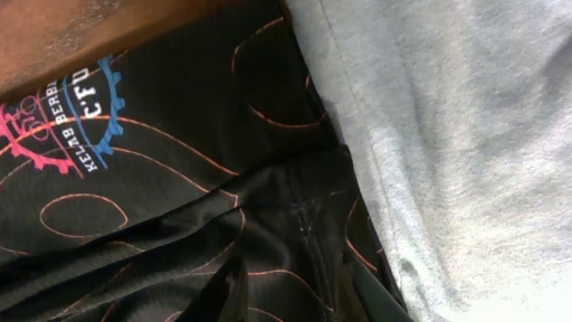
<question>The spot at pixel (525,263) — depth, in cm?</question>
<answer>12.3 cm</answer>
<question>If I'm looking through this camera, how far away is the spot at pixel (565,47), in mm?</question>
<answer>105 mm</answer>
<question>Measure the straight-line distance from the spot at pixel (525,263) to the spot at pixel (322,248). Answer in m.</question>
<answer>0.070 m</answer>
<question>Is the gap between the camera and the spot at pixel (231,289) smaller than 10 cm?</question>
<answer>yes</answer>
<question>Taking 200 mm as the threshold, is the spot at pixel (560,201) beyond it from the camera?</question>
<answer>no</answer>
